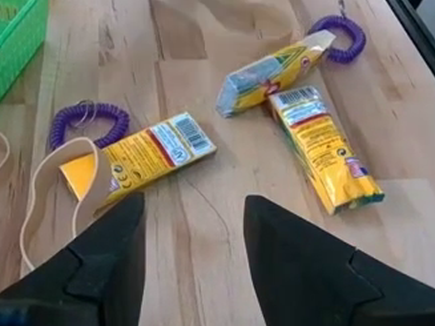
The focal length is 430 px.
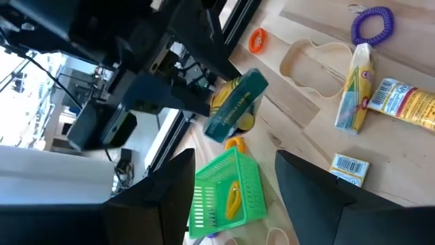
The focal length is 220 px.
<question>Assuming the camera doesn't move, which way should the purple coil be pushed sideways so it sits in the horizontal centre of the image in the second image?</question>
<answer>Left</answer>
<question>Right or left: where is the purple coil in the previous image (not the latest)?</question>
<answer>Left</answer>
